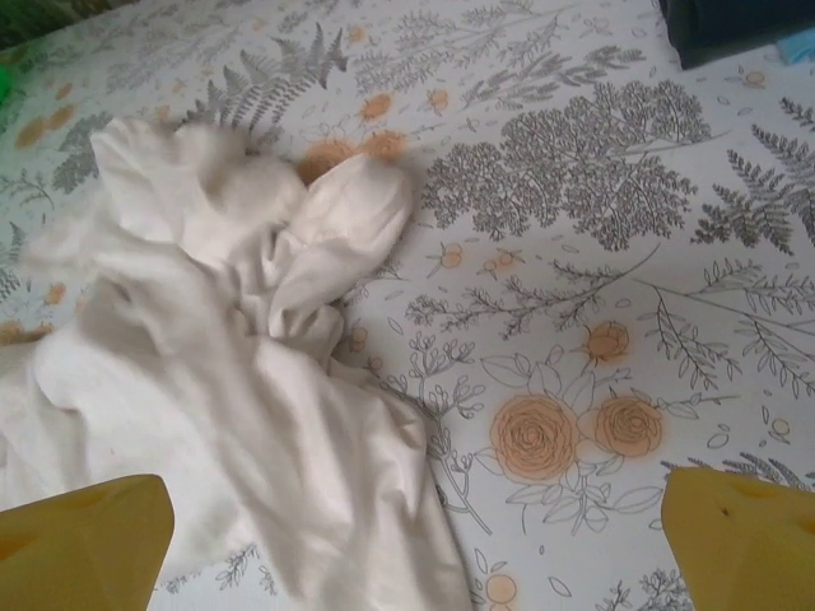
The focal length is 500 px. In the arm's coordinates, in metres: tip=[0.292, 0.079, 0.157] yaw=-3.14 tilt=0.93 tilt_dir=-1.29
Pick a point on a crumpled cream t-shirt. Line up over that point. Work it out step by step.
Crumpled cream t-shirt: at (217, 344)
Where the gripper would land: (527, 517)
Error right in the picture ~ -0.145 m
Error up in the picture ~ 0.086 m
Picture right, in the arm's axes = (cos(yaw), sin(yaw)) = (cos(-3.14), sin(-3.14)) = (-1.000, -0.002)
Picture up, in the arm's axes = (-sin(yaw), cos(yaw)) = (0.002, -1.000)
Move = error right * picture right + error up * picture up = -0.145 * (-1.000, -0.002) + 0.086 * (0.002, -1.000) = (0.145, -0.086) m
Target = tip + move = (0.292, 0.079) + (0.145, -0.086) = (0.437, -0.007) m
Length of the move = sqrt(0.145**2 + (-0.086)**2) = 0.169 m
Lined up already (within 0.02 m)? 0.169 >= 0.02, so no
